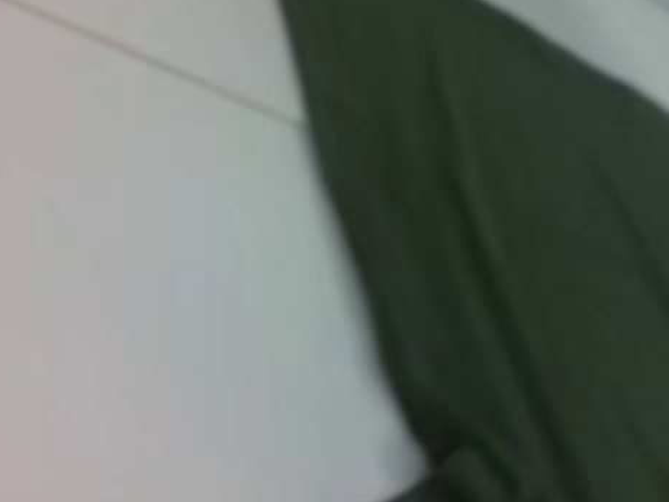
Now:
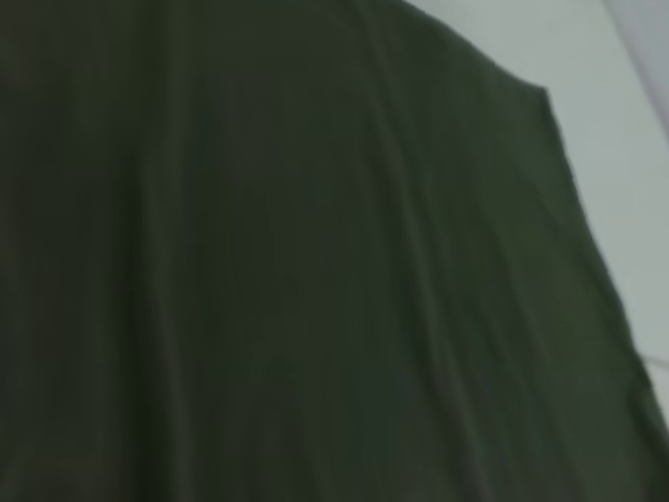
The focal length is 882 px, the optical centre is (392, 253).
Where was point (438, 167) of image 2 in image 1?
[657, 194]
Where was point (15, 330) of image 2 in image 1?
[413, 281]
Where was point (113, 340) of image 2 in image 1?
[474, 296]
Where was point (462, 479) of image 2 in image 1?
out of view
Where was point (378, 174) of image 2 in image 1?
[614, 196]
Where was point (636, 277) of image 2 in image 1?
out of view
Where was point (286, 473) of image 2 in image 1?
[615, 412]
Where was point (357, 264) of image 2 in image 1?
[619, 263]
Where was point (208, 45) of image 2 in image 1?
[471, 95]
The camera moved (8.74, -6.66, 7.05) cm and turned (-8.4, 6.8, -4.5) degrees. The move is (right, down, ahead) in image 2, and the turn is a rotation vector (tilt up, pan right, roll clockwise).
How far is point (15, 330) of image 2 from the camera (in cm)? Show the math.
Match in image 1: (413, 281)
Lens distortion: small
Without the rotation = (413, 281) rotated by (8.4, -6.8, 4.5) degrees = (311, 148)
Shift in x = 311 - 15 = 296 px
Pixels from centre = 311 - 392 = -81 px
Depth = (focal length × move right - pixels from centre × move ahead) / shift = (882 × 8.74 - (-81) × 7.05) / 296 = (7708.68 - (-571.05)) / 296 = 8279.73 / 296 = 28.0 cm
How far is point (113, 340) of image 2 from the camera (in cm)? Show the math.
Match in image 1: (474, 296)
Lens distortion: small
Without the rotation = (474, 296) rotated by (8.4, -6.8, 4.5) degrees = (371, 169)
Shift in x = 371 - 113 = 258 px
Pixels from centre = 371 - 392 = -21 px
Depth = (focal length × move right - pixels from centre × move ahead) / shift = (882 × 8.74 - (-21) × 7.05) / 258 = (7708.68 - (-148.05)) / 258 = 7856.73 / 258 = 30.5 cm
